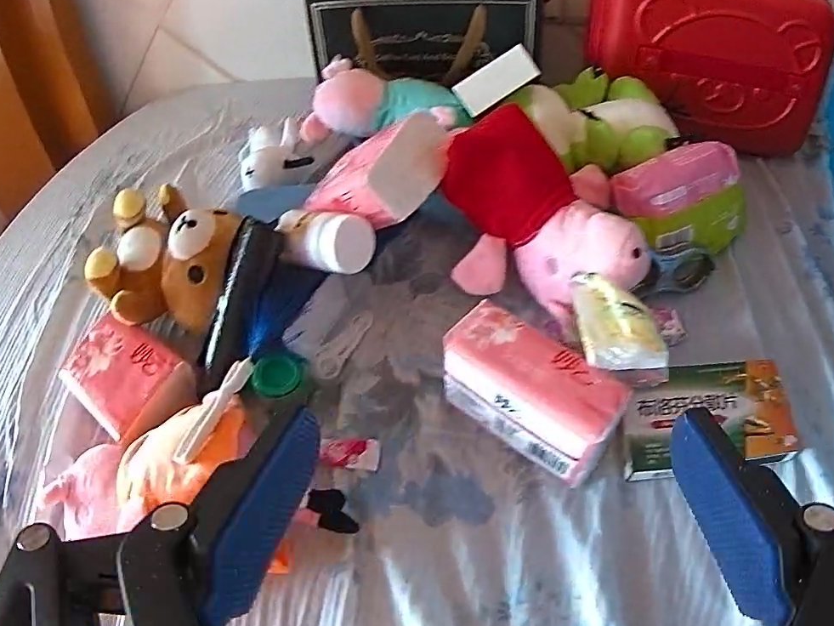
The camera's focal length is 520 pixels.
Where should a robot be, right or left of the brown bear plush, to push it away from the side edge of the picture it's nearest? left
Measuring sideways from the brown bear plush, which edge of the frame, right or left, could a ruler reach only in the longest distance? right
